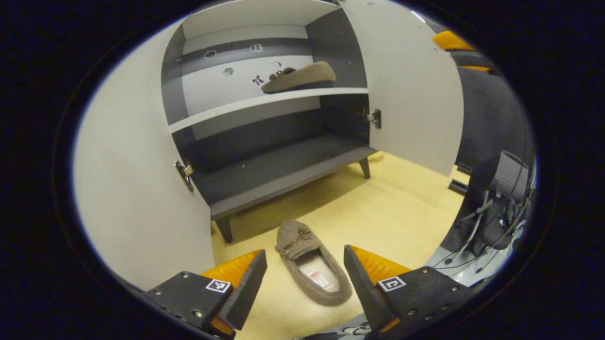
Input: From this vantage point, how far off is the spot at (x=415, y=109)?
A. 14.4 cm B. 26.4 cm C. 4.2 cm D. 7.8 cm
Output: B
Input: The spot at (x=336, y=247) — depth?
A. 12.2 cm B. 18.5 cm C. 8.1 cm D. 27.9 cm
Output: D
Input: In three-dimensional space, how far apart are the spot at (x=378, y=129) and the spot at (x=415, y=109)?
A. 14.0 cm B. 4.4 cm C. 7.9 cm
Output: A
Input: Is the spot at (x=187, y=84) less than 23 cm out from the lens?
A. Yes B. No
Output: B
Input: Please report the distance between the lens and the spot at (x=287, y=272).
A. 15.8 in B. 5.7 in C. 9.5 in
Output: C
